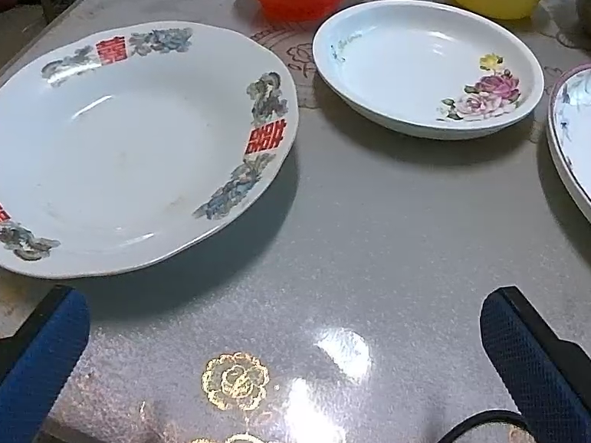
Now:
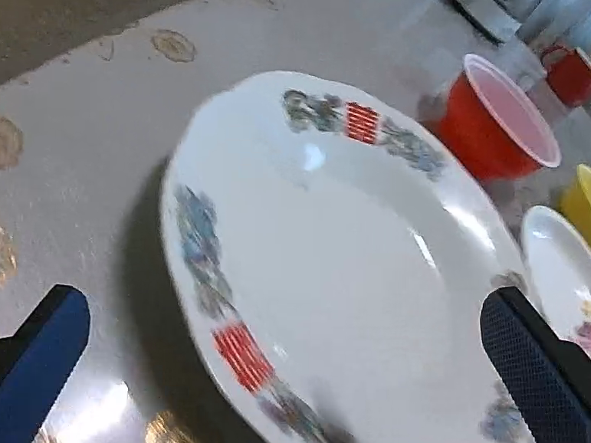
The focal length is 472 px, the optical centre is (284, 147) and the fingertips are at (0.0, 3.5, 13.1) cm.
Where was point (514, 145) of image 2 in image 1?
out of view
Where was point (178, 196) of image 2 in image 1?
out of view
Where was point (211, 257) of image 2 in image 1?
out of view
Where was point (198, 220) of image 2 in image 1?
out of view
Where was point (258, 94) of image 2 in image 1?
[25, 79]
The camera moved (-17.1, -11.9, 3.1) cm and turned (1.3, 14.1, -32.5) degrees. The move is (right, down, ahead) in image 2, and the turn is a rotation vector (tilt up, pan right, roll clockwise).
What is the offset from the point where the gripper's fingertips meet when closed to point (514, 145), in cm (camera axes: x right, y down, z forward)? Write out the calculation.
Match in image 1: out of view, so can't triangulate
Depth: about 30.5 cm
Right of the camera: about 16.2 cm
Down from the camera: about -0.2 cm
From the fingertips = (right, down, depth) - fingertips = (16.2, -0.2, 30.5) - (0.0, 3.5, 13.1) = (16.2, -3.7, 17.4) cm
Between the fingers? no
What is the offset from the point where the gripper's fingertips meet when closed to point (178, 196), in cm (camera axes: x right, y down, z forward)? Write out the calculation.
Match in image 1: out of view, so can't triangulate
Depth: about 14.2 cm
Right of the camera = (x - centre x) * depth / focal length = (178 - 284) * 14.2 / 472 = -3.2 cm
Down from the camera = (y - centre y) * depth / focal length = (196 - 147) * 14.2 / 472 = 1.5 cm
From the fingertips = (right, down, depth) - fingertips = (-3.2, 1.5, 14.2) - (0.0, 3.5, 13.1) = (-3.2, -2.0, 1.1) cm
Between the fingers? no
